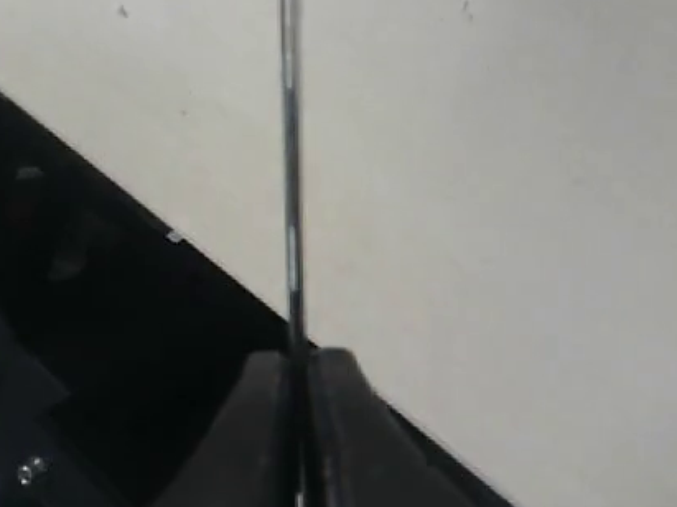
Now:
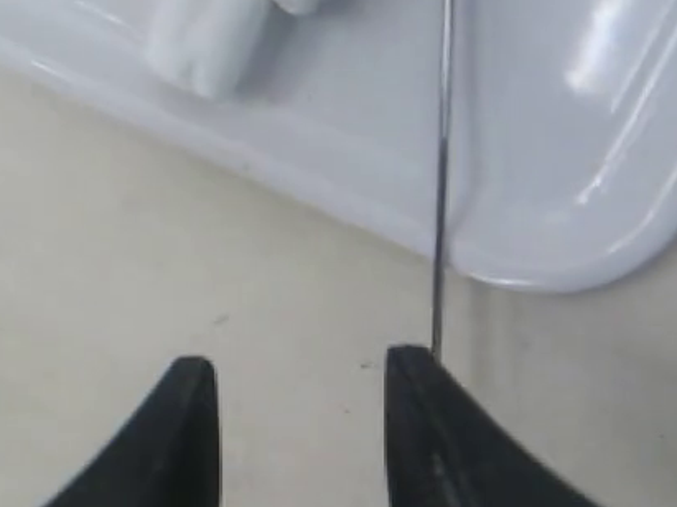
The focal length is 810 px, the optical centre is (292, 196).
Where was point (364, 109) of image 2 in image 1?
out of view
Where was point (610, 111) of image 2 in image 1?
out of view
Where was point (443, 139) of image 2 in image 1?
out of view
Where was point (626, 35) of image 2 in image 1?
out of view
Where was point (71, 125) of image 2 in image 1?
out of view
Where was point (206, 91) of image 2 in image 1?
out of view
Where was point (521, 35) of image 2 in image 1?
out of view
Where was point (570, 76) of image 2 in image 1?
out of view
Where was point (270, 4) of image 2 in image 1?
out of view
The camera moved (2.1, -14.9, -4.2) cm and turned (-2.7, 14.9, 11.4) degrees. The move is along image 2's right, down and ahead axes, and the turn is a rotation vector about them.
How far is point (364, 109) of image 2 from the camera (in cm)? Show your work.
Same point in image 1: out of view, so can't triangulate
Depth by eye: about 18.8 cm
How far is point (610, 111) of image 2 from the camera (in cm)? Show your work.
Same point in image 1: out of view, so can't triangulate
Depth by eye: about 17.5 cm
